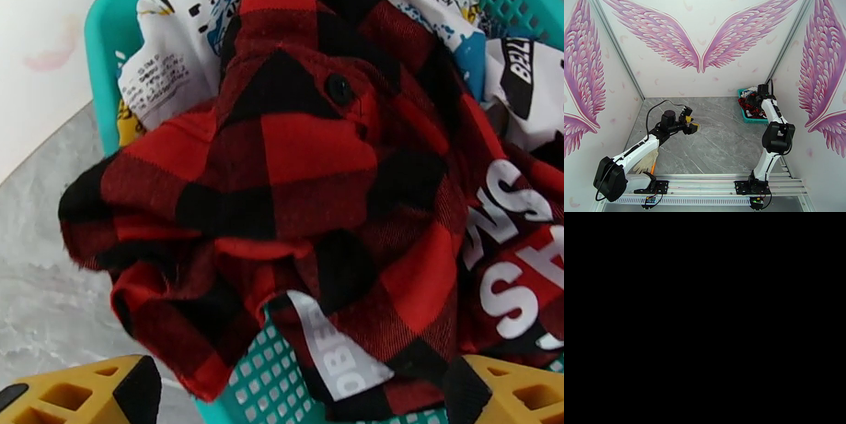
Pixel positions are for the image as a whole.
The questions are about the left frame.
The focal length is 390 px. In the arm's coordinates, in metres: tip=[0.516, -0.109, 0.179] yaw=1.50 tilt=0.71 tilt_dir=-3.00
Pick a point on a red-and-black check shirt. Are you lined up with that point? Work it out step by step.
Red-and-black check shirt: at (318, 172)
Spot straight below the gripper: (338, 330)
Gap right in the image ≈ 0.000 m
Gap up in the image ≈ 0.061 m
Image right, in the arm's axes = (cos(yaw), sin(yaw)) = (cos(1.50), sin(1.50)) = (0.071, 0.997)
Image up, in the arm's axes = (-sin(yaw), cos(yaw)) = (-0.997, 0.071)
Move = gap right * image right + gap up * image up = 0.000 * (0.071, 0.997) + 0.061 * (-0.997, 0.071) = (-0.061, 0.004) m
Goal = tip + move = (0.516, -0.109) + (-0.061, 0.004) = (0.455, -0.105) m
Distance to move = sqrt((-0.061)^2 + 0.004^2) = 0.061 m
Lined up (within 0.02 m)? 0.061 >= 0.02, so no
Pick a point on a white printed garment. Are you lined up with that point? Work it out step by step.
White printed garment: at (183, 25)
Spot straight below the gripper: (338, 330)
Gap right in the image ≈ -0.081 m
Gap up in the image ≈ 0.162 m
Image right, in the arm's axes = (cos(yaw), sin(yaw)) = (cos(1.50), sin(1.50)) = (0.071, 0.997)
Image up, in the arm's axes = (-sin(yaw), cos(yaw)) = (-0.997, 0.071)
Move = gap right * image right + gap up * image up = -0.081 * (0.071, 0.997) + 0.162 * (-0.997, 0.071) = (-0.167, -0.069) m
Goal = tip + move = (0.516, -0.109) + (-0.167, -0.069) = (0.349, -0.178) m
Distance to move = sqrt((-0.167)^2 + (-0.069)^2) = 0.181 m
Lined up (within 0.02 m)? 0.181 >= 0.02, so no
